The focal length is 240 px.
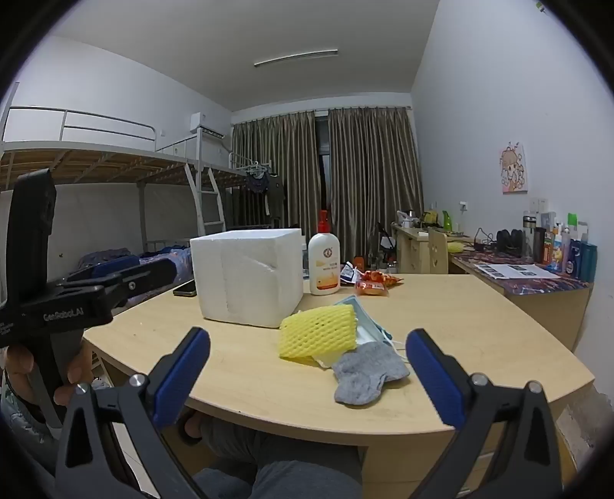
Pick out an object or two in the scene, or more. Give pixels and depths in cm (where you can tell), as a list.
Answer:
- yellow foam net sleeve (319,336)
- blue face mask (370,322): 33.3 cm
- grey sock (367,378): 24.2 cm
- pale wooden table (479,326): 33.2 cm

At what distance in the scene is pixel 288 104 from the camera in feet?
11.84

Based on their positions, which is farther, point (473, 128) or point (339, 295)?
point (473, 128)

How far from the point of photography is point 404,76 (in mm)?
2569

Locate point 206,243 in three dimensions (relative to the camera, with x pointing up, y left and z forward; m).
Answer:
(0.033, 0.179, 0.391)

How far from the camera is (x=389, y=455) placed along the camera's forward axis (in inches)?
6.76

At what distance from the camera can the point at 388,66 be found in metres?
2.37

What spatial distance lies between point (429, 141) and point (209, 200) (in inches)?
135.56

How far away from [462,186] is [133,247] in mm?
3519

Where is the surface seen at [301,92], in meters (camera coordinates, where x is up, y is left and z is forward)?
(2.940, 0.102, 3.335)

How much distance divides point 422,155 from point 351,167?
3.907 feet

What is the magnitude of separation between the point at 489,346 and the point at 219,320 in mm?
480

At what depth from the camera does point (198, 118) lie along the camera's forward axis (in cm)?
279.7

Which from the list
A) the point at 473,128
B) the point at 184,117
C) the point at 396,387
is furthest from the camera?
the point at 184,117

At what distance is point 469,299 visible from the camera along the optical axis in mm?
456

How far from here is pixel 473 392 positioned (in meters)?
0.06

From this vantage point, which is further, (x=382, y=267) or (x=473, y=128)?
(x=382, y=267)

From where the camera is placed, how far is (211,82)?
2637 millimetres
